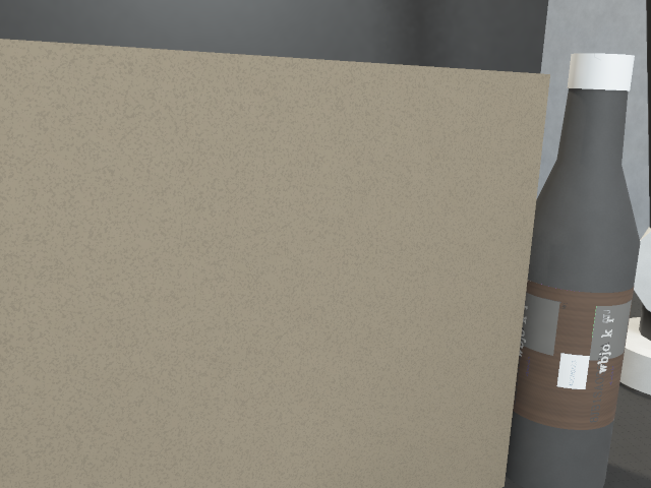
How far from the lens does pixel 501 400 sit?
0.370 meters

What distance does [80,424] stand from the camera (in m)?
0.240

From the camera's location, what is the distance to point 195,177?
24.5 cm

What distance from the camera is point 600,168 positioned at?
35.3 centimetres

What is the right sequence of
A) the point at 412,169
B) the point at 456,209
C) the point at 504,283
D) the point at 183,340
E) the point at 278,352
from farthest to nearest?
the point at 504,283 > the point at 456,209 > the point at 412,169 > the point at 278,352 > the point at 183,340

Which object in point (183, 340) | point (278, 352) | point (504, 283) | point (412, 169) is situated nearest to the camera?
point (183, 340)

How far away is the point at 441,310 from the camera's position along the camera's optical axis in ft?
1.082

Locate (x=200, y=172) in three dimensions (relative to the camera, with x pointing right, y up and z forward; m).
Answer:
(-0.043, 0.025, 0.245)

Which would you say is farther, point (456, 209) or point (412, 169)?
point (456, 209)

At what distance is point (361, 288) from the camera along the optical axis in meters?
0.299

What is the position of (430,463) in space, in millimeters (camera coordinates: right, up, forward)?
(52, -108, 348)

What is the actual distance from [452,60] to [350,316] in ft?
2.805

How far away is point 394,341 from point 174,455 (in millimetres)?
108

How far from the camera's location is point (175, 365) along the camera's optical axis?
0.256 meters

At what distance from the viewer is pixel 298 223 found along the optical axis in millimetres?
273

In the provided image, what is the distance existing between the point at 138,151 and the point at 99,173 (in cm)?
1.5

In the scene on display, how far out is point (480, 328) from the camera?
1.143 feet

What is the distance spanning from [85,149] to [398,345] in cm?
16.3

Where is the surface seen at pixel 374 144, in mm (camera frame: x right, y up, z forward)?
(20, 40, 287)

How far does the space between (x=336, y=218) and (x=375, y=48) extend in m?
0.812

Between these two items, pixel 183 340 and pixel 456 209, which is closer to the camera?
pixel 183 340

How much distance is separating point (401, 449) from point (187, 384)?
12.2cm

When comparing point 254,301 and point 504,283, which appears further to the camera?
point 504,283
